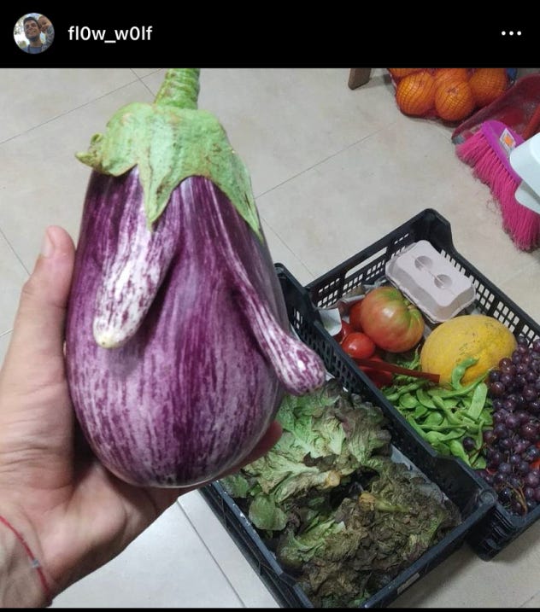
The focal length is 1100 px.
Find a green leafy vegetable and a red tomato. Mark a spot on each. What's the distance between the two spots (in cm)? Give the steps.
Green leafy vegetable: at (339, 499), depth ~ 155.3 cm
Red tomato: at (391, 319), depth ~ 164.0 cm
Gap across the image ~ 26.6 cm
Depth gap = 164.0 - 155.3 = 8.7 cm
Distance = sqrt(gap across the image**2 + depth gap**2) = sqrt(26.6**2 + 8.7**2) = 28.0 cm
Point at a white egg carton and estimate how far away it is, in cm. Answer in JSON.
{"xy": [431, 282], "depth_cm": 169.1}
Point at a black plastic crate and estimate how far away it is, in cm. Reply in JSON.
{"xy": [401, 440], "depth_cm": 159.1}
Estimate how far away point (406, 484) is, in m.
1.532
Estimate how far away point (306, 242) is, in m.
1.920
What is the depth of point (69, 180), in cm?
198.0
